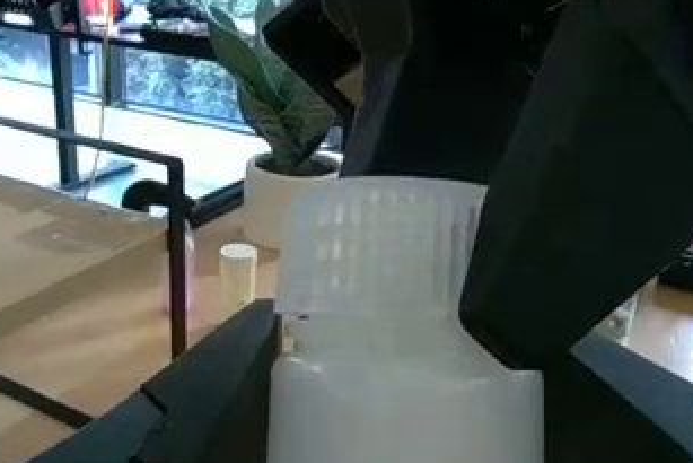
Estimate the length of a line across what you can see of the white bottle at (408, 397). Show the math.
True size ≈ 3.2 cm
Opposite edges: (272, 397), (542, 397)
Size in pixels = 542 − 272 = 270 px
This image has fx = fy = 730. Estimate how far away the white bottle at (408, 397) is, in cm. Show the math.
Depth = focal length × true size ÷ size in pixels = 730 × 3.2 ÷ 270 = 8.7 cm
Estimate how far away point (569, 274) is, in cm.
8.3
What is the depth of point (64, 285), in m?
0.297
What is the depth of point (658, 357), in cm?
55.0
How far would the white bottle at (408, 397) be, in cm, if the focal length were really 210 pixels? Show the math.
Depth = focal length × true size ÷ size in pixels = 210 × 3.2 ÷ 270 = 2.5 cm
